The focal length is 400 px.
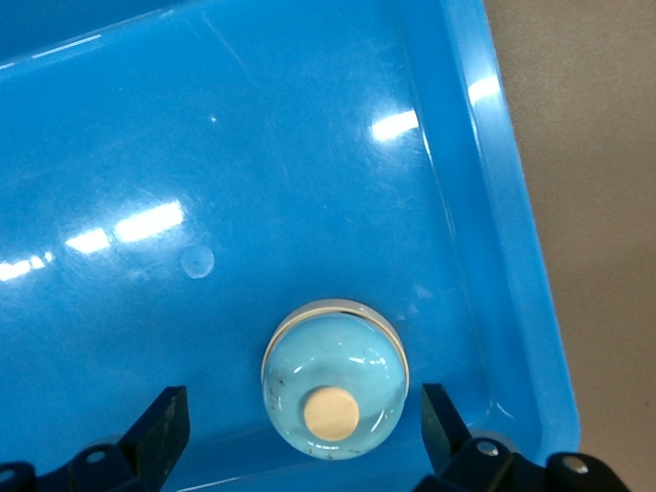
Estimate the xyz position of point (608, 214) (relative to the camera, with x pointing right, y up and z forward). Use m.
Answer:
(0.124, 0.015, 0.175)

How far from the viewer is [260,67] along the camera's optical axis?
17.2 cm

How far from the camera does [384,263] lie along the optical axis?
0.588ft

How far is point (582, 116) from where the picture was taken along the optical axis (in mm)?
171

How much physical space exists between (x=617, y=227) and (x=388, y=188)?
10.4cm

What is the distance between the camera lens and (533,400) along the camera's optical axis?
15.5cm

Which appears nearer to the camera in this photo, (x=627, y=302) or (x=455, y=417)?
(x=455, y=417)

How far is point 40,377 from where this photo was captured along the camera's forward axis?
19.3cm

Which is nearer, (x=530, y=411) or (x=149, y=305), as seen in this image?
(x=530, y=411)

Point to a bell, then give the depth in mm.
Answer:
[335, 392], 147 mm

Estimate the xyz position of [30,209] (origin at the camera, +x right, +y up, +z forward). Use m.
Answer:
(-0.140, 0.018, 0.184)

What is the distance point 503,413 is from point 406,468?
0.050 m

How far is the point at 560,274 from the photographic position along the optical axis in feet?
0.584

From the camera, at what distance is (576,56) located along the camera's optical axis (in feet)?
0.554

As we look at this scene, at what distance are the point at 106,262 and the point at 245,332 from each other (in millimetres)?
73

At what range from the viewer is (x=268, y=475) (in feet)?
0.627

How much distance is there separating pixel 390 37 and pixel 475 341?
0.139 meters

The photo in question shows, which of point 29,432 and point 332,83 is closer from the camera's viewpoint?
point 332,83
